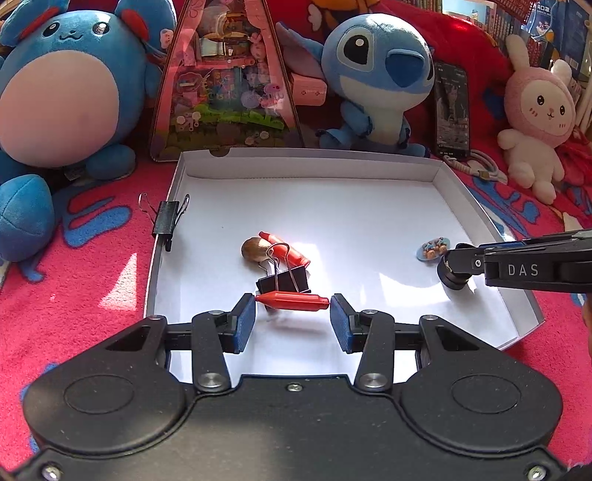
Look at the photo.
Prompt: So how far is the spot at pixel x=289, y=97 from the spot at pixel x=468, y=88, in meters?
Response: That's roughly 0.332 m.

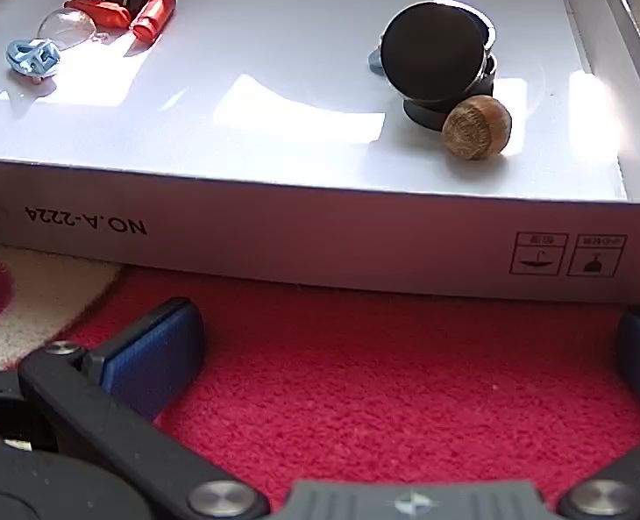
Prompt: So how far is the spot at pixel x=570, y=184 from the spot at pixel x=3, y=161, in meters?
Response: That's roughly 0.161 m.

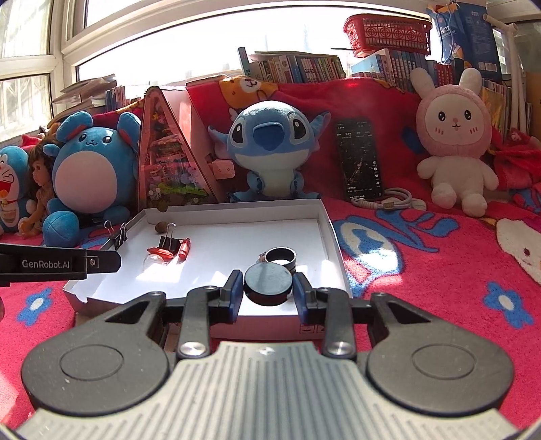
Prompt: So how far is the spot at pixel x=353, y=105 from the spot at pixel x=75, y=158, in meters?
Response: That's roughly 0.553 m.

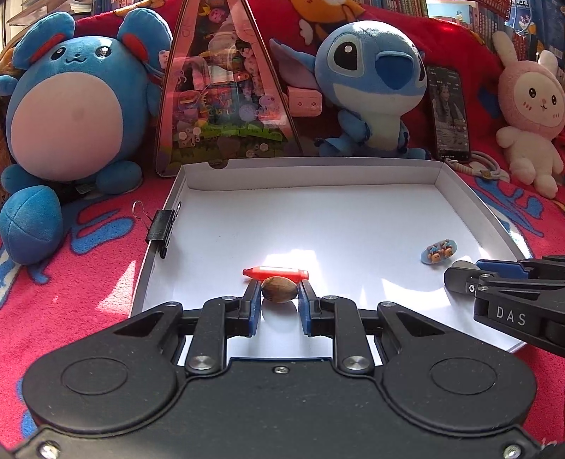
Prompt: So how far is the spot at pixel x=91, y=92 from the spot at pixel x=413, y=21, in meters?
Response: That's roughly 0.462 m.

